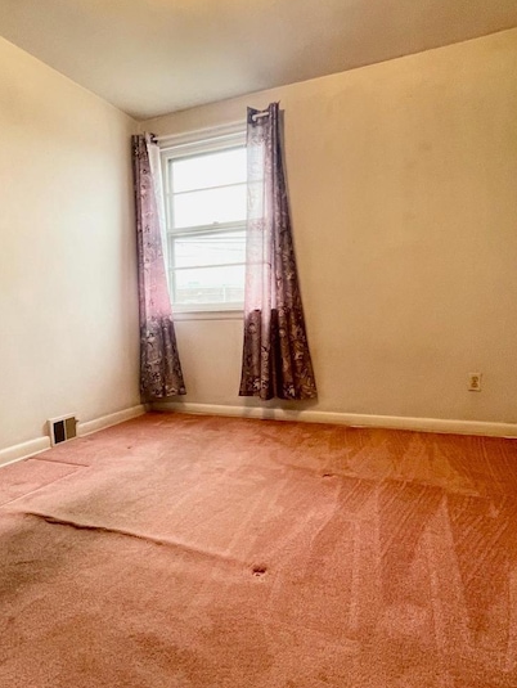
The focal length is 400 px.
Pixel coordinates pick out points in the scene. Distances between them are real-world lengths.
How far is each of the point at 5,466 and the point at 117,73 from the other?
8.29ft

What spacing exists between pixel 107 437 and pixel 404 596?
2099mm

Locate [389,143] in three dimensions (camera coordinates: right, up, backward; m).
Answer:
(0.84, 1.29, -2.68)

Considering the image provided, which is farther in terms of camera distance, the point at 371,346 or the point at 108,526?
the point at 371,346

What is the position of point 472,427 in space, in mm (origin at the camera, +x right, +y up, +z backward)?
(1333, -529, -2599)

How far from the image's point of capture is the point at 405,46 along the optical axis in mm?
2520

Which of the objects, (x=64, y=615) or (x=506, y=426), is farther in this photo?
(x=506, y=426)

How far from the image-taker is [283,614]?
3.53 ft

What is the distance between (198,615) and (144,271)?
8.47ft

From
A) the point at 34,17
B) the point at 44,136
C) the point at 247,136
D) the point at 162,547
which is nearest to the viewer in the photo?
the point at 162,547

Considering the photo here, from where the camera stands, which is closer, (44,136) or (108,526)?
(108,526)

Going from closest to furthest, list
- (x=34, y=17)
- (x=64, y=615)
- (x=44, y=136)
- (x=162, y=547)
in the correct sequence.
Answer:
(x=64, y=615) → (x=162, y=547) → (x=34, y=17) → (x=44, y=136)

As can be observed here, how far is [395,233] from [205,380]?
177cm

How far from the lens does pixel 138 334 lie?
3.29 m

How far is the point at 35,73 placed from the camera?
2.42 m

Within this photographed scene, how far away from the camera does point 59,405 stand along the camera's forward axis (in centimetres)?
256

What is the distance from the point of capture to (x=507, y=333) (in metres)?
2.51

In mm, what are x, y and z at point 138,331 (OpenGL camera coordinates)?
(-1001, 101, -3289)

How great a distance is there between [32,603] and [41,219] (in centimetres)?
214

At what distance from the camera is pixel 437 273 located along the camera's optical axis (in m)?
2.63

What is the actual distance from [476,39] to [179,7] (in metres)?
1.74

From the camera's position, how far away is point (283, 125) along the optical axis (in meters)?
2.90

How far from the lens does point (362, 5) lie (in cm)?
215
